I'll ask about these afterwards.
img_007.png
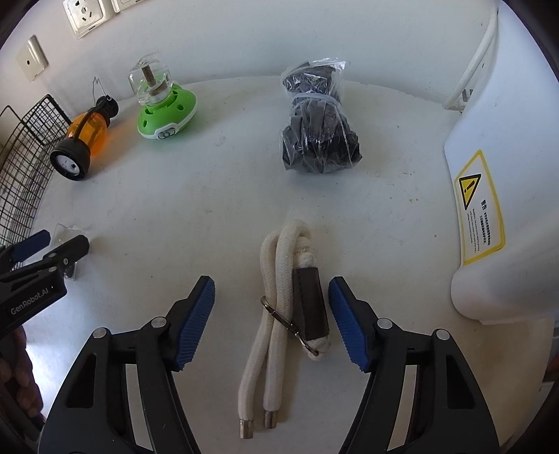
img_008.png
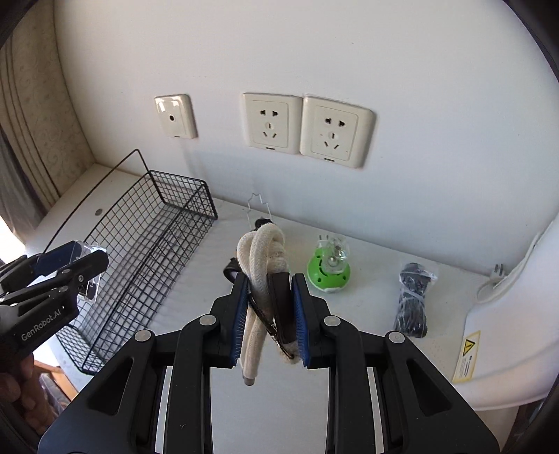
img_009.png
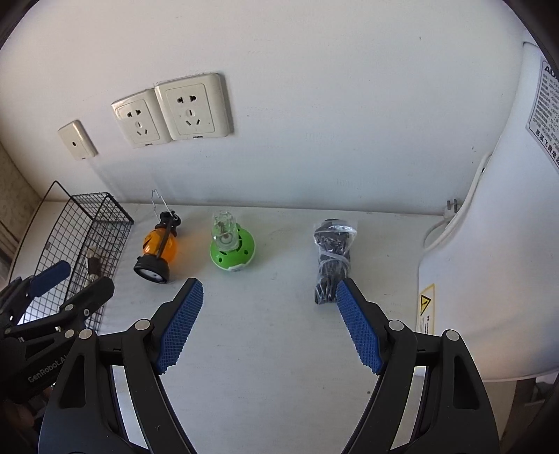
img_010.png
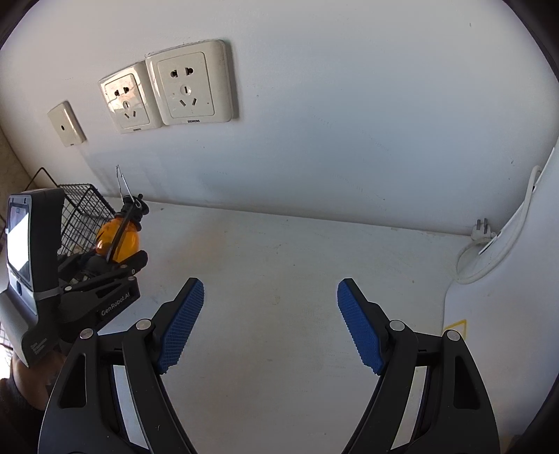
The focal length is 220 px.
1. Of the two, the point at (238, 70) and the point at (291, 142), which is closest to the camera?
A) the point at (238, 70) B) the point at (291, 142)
A
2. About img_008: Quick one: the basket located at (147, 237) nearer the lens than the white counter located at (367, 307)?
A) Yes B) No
B
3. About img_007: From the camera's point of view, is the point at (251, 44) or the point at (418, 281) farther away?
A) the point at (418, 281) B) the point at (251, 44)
B
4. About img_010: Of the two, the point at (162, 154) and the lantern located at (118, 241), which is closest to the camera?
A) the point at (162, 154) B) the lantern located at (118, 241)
B
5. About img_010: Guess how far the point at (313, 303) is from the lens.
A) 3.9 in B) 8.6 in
B
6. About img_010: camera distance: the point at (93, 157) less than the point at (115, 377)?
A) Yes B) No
B
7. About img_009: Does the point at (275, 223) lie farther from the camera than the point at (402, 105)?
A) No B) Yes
B
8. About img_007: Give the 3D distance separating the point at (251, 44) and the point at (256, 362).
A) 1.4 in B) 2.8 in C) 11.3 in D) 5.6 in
C
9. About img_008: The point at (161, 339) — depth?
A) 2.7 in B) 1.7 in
A
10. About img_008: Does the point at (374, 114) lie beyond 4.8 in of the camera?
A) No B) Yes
B
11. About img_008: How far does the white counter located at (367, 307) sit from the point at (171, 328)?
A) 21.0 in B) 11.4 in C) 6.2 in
B
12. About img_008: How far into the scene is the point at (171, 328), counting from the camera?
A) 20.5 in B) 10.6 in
B
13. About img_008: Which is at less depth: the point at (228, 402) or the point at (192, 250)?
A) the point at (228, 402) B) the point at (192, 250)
A
